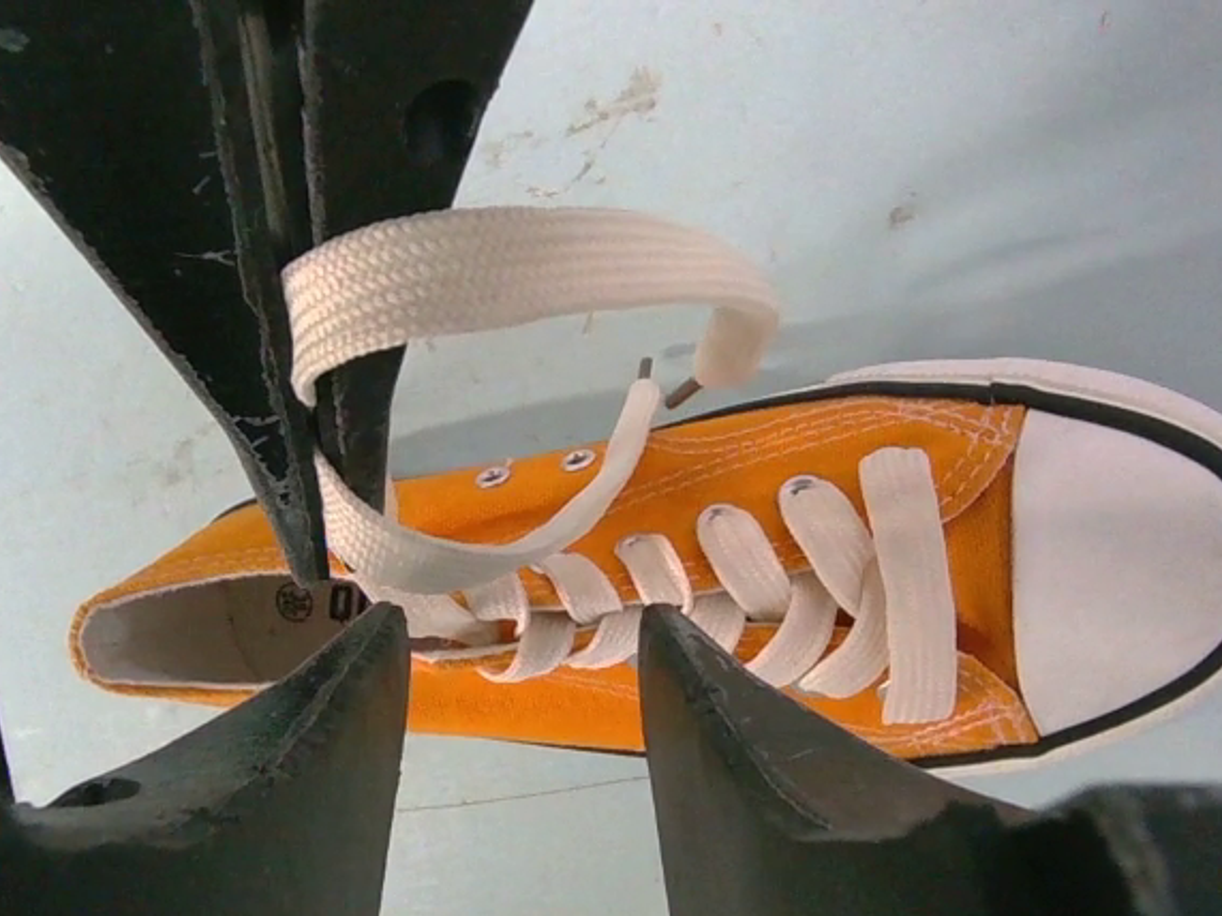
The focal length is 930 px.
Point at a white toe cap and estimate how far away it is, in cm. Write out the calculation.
Location: (1131, 523)
Edge pixels: (1133, 435), (1133, 700)
Span in the image = 700 - 435 = 265 px
Physical span: about 4.9 cm
Distance = focal length * physical span / span in the image = 930 * 4.9 / 265 = 17.2 cm
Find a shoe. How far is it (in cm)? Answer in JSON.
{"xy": [972, 540], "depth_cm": 16.8}
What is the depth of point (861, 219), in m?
0.214
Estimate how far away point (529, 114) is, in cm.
24.1
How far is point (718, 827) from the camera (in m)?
0.090
